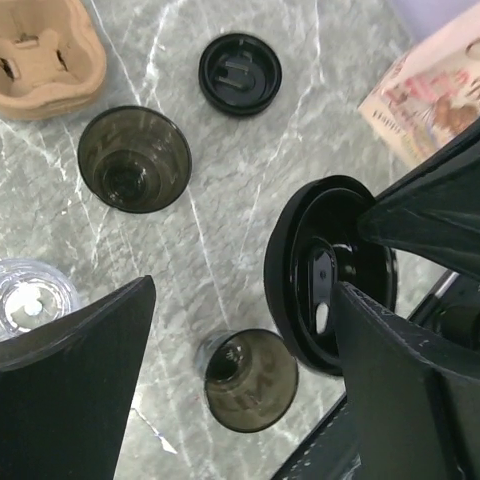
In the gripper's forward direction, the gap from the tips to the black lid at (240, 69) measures 13.3 inches.
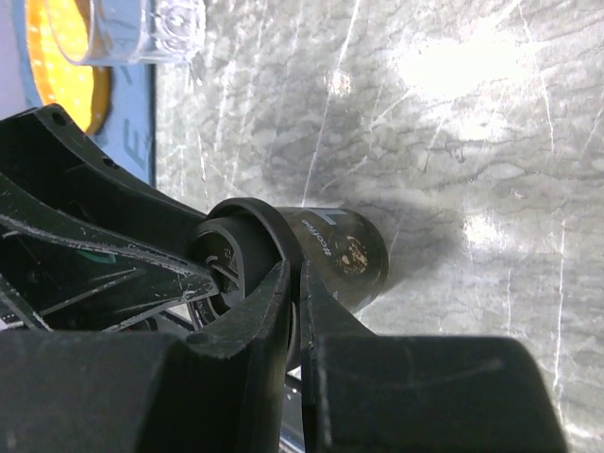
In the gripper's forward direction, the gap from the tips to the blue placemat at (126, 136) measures 10.4 inches.
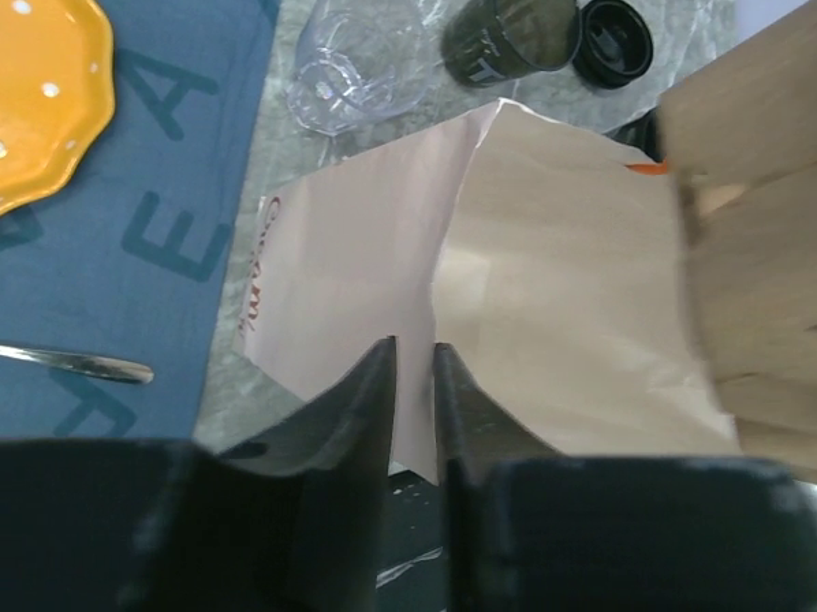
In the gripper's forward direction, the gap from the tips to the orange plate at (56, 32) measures 8.8 inches.
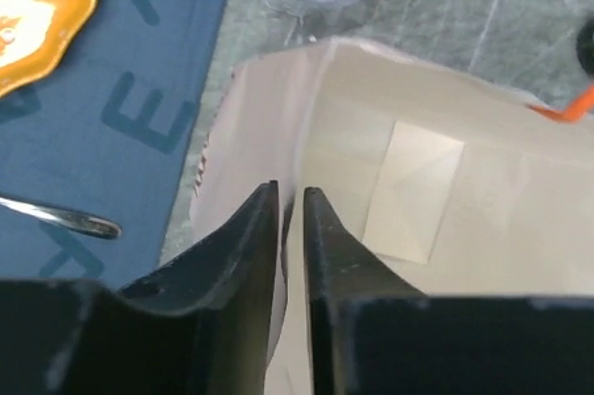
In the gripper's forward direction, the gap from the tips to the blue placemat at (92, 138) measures 5.8 inches.
